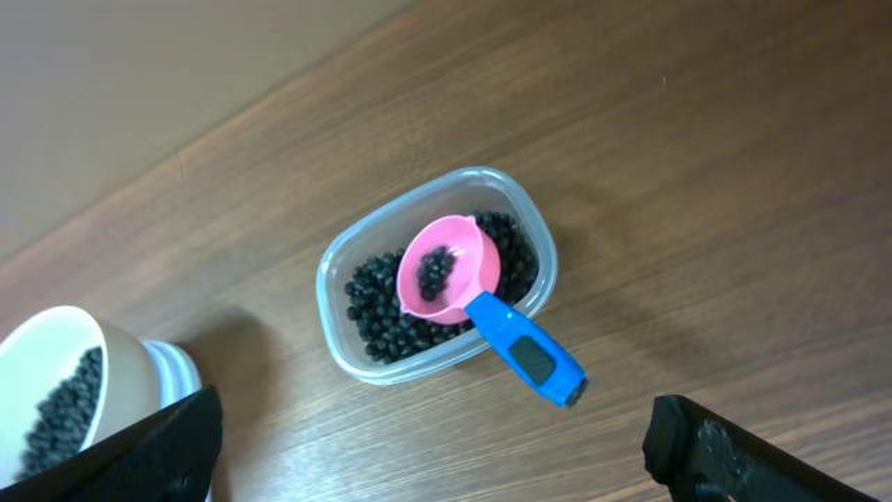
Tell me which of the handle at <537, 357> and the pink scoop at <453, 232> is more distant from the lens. The pink scoop
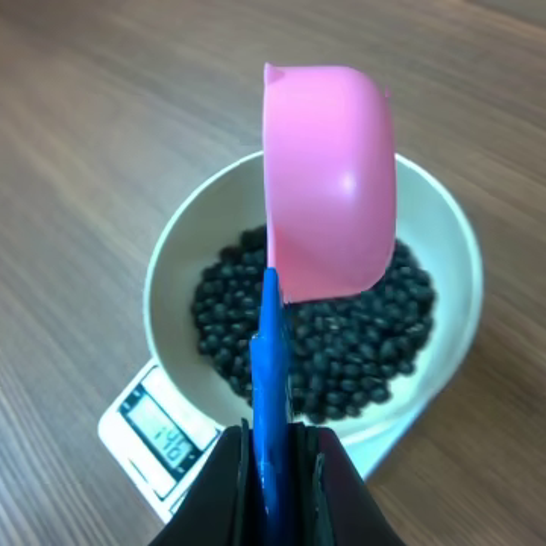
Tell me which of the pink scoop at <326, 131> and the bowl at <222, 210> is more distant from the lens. The bowl
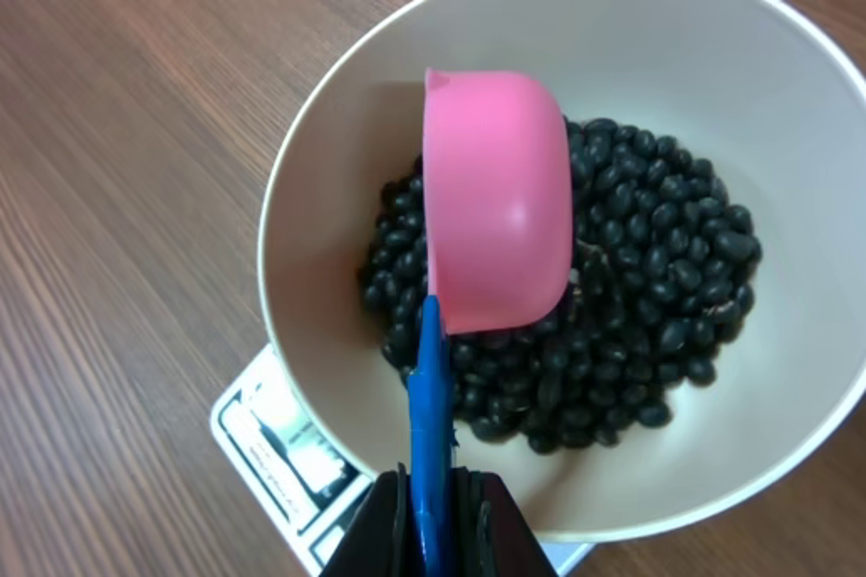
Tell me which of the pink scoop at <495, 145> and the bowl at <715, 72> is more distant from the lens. The bowl
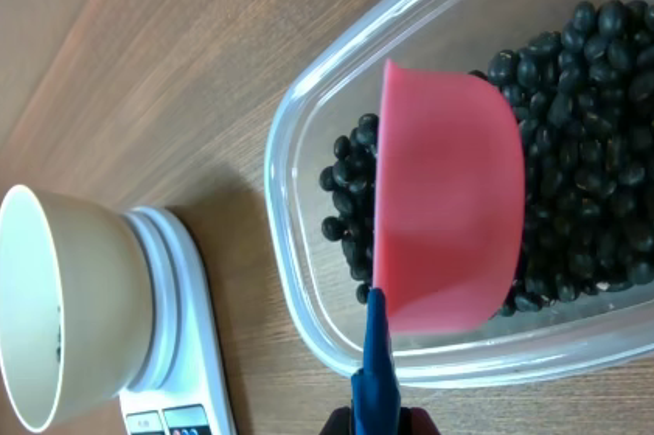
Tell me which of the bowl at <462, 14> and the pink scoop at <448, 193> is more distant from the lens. The bowl
